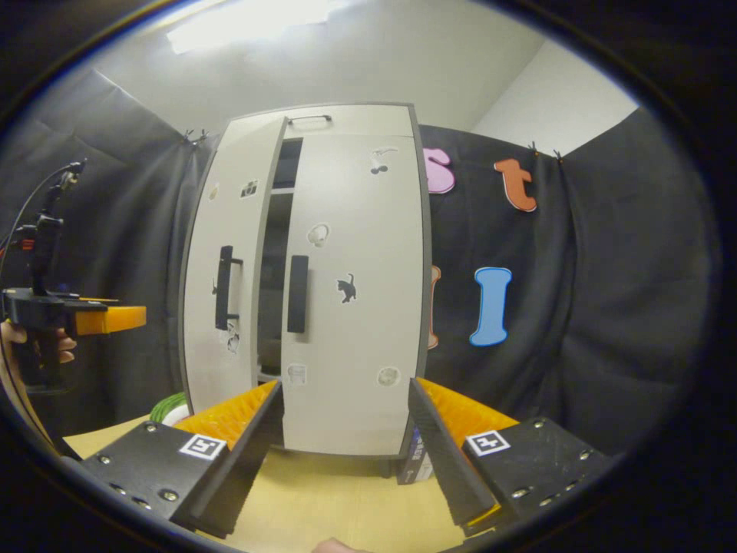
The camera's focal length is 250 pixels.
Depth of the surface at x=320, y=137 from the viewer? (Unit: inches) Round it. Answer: 19 in
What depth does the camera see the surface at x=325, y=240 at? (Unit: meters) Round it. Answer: 0.45 m
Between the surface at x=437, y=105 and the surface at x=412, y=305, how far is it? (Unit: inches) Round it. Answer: 80 in
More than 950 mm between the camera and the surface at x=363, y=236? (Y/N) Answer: N
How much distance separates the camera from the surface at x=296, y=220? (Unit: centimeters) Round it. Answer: 46 cm
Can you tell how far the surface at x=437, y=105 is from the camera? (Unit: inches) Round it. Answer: 59 in
